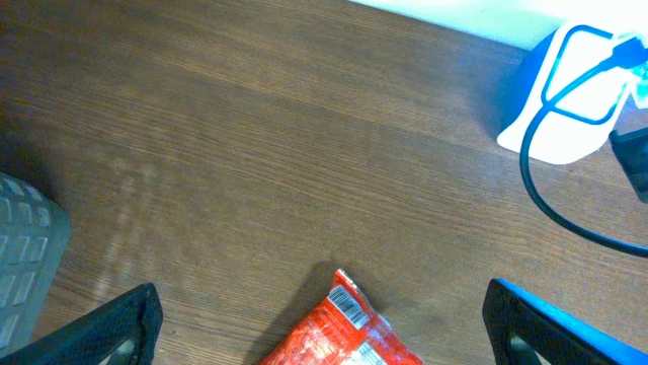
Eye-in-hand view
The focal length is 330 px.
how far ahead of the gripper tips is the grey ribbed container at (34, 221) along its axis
About 17.0 cm.

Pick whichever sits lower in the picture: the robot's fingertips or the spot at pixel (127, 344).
In the picture, the spot at pixel (127, 344) appears lower than the robot's fingertips.

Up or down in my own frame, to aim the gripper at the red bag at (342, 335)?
You'd move down.

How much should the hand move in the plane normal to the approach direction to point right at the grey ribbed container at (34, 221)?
It's 25.4 cm left and 8.3 cm down.

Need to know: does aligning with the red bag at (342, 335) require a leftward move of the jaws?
no

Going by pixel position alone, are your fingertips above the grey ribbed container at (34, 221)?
No.

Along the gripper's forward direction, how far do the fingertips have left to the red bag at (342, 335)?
Around 13.6 cm forward.

